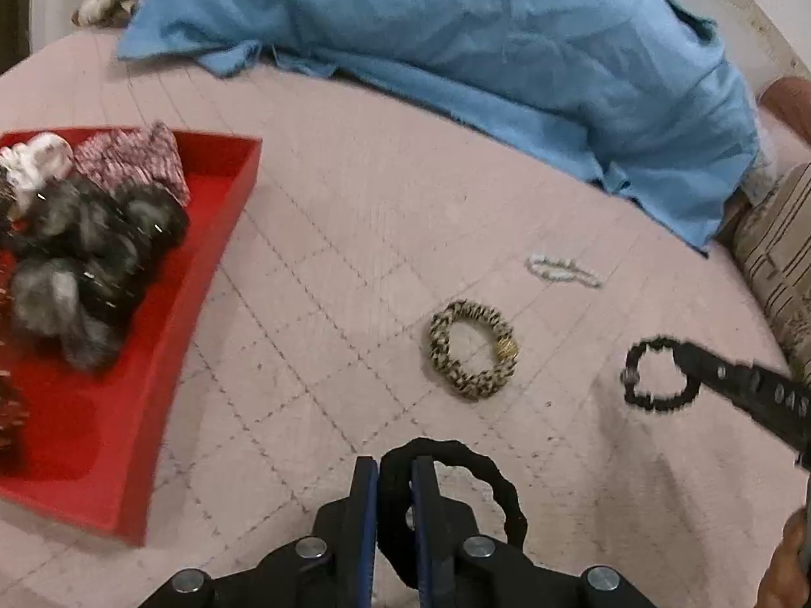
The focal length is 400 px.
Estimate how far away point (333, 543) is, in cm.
8.4
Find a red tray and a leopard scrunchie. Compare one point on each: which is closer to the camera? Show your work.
Red tray: at (92, 435), depth ≈ 12.7 cm
Leopard scrunchie: at (480, 384), depth ≈ 20.2 cm
Comparison: 12.7 < 20.2
Closer to the camera: red tray
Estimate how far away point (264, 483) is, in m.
0.15
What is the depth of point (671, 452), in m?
0.23
